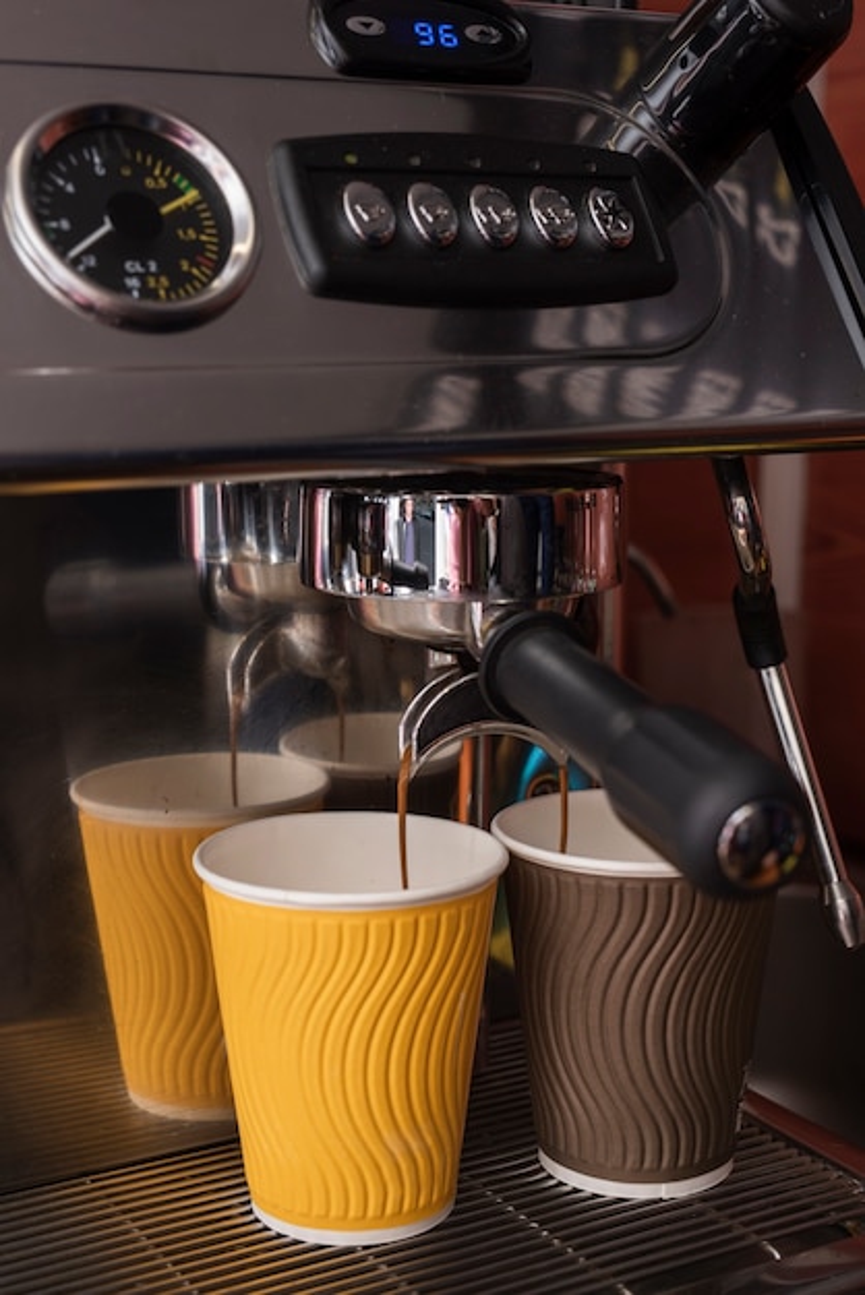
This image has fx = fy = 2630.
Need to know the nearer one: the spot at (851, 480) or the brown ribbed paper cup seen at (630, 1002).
The brown ribbed paper cup seen at (630, 1002)
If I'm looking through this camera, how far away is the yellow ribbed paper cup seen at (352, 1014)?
27.5 inches
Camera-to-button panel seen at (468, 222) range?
25.0 inches
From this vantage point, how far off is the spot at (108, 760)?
29.9 inches
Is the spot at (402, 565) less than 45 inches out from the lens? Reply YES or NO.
YES
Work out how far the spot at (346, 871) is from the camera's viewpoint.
30.0 inches
